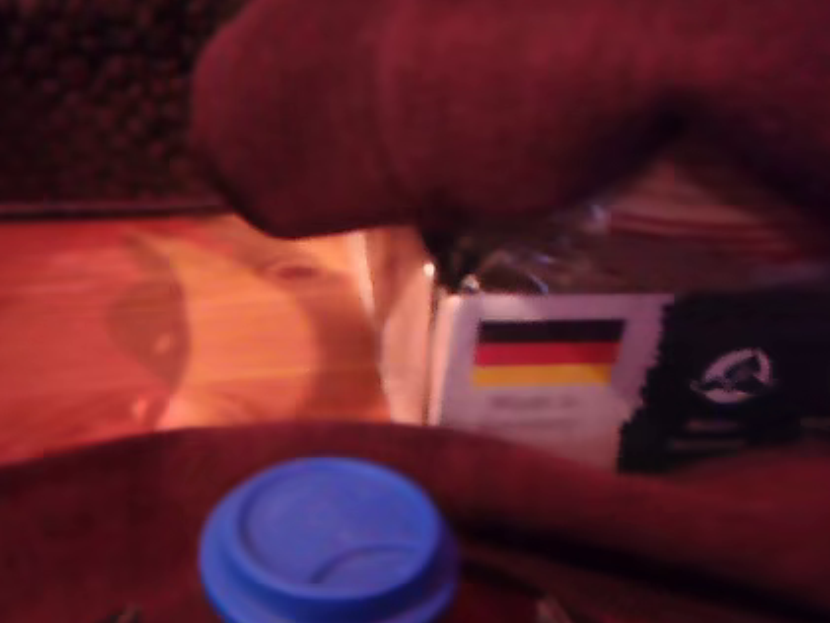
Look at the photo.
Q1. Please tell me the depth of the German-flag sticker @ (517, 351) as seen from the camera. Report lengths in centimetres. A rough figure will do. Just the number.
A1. 16

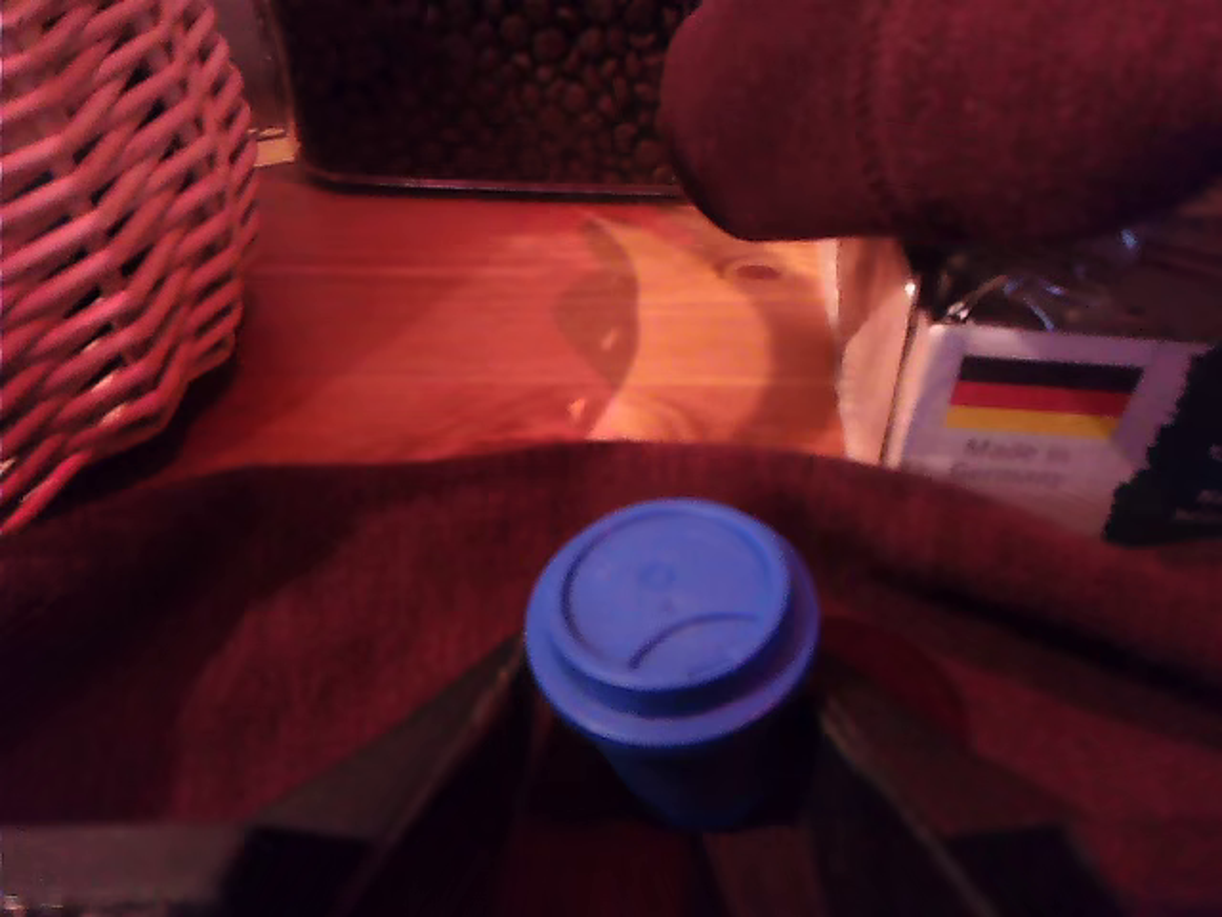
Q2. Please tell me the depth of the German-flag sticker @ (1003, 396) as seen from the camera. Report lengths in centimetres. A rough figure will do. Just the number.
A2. 14

